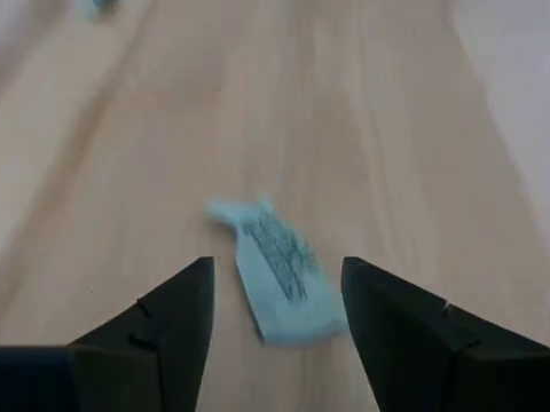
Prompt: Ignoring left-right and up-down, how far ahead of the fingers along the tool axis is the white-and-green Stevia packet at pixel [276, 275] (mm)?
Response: 10 mm

